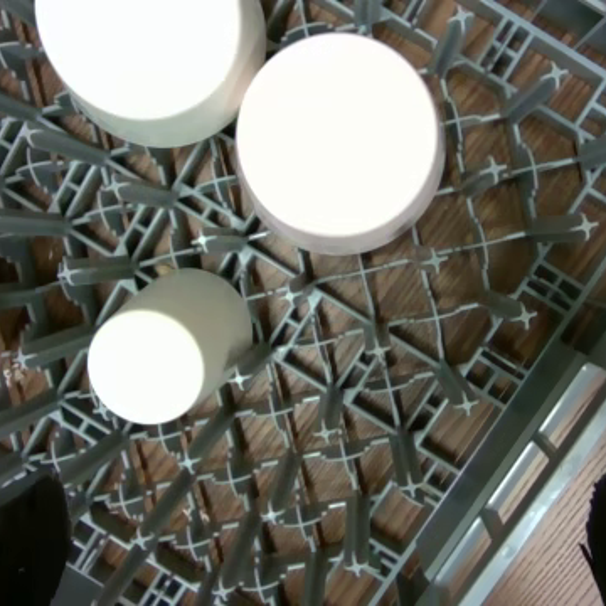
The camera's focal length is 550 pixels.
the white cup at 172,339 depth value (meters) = 0.257
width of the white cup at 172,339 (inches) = 2.3
